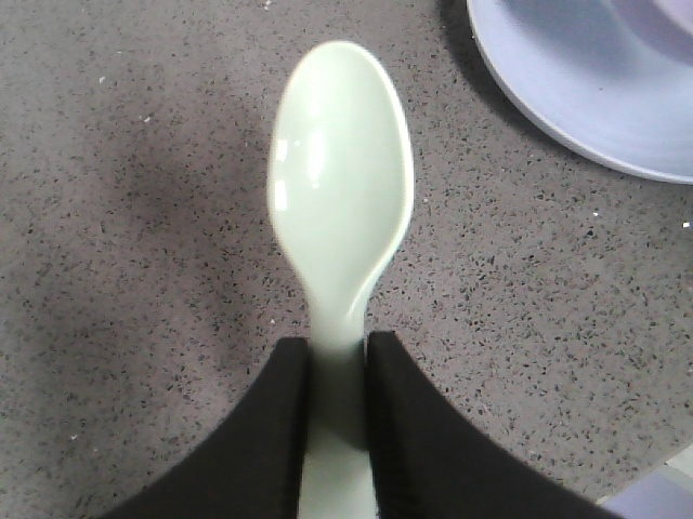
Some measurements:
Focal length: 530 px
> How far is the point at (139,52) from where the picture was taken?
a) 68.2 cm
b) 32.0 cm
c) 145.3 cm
b
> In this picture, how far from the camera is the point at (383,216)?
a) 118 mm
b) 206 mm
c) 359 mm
a
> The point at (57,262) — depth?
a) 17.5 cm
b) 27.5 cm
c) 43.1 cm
b
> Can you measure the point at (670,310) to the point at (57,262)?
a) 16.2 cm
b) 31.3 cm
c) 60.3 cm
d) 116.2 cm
b
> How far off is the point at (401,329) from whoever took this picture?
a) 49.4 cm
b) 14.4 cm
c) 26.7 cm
c
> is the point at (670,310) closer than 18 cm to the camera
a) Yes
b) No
b
